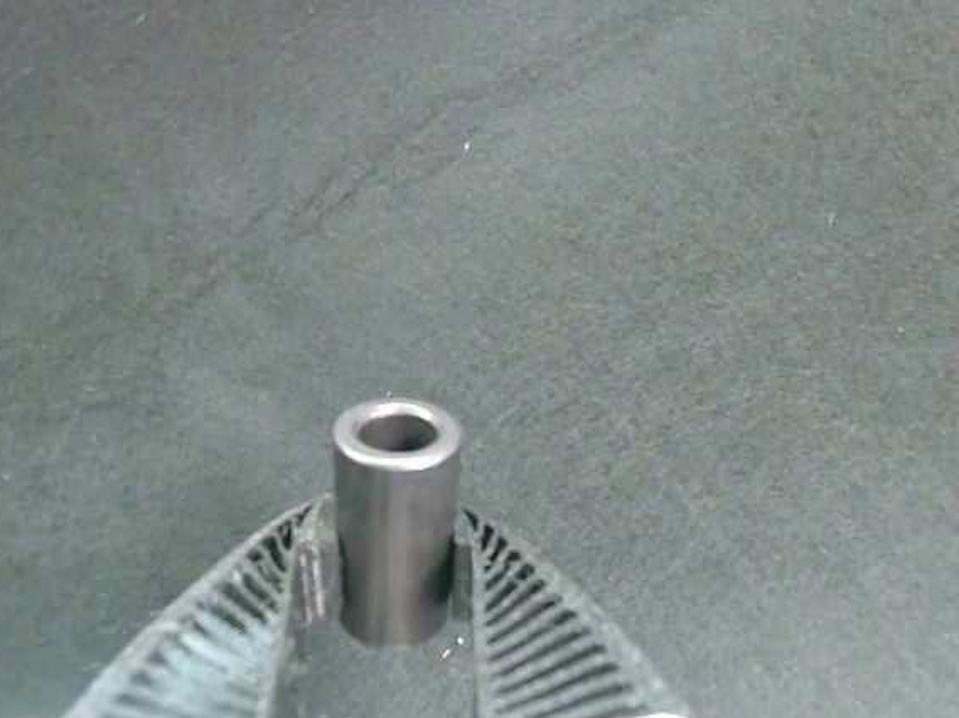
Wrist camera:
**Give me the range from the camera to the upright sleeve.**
approximately 108 mm

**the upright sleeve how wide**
approximately 18 mm

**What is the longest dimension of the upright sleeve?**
approximately 40 mm

